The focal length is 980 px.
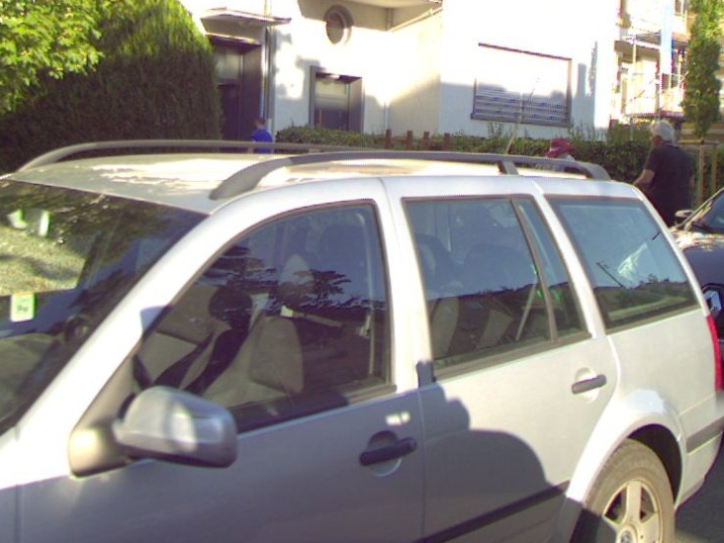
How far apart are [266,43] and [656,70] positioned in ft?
47.4

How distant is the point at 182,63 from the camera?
12445mm

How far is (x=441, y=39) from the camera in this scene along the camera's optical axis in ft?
62.9

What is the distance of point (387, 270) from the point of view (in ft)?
11.8

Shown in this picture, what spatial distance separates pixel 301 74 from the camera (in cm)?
1835

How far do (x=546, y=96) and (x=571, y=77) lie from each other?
1.00m

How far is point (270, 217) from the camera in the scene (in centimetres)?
233

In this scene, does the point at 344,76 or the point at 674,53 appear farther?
the point at 674,53

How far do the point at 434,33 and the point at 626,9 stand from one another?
9.52m

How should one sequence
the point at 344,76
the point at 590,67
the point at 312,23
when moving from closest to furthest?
the point at 312,23, the point at 344,76, the point at 590,67

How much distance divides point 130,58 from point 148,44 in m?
0.30

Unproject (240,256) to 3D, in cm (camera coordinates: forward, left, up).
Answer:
(316, 40, 5)

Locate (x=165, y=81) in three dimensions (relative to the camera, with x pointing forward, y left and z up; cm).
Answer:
(1223, 252, 234)

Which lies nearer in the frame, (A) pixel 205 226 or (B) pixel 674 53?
(A) pixel 205 226

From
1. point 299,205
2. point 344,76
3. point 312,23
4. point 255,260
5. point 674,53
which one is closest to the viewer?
point 299,205

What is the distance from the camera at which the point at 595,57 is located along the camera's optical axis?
23.1 meters

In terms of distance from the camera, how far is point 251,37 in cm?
1723

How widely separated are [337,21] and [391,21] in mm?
1105

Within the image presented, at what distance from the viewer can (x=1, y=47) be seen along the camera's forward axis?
740cm

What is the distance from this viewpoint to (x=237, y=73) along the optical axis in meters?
17.7

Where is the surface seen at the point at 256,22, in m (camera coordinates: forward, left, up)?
(17.41, 1.92, 4.36)

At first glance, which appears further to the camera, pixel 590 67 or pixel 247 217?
pixel 590 67

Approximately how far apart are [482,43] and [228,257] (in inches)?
699
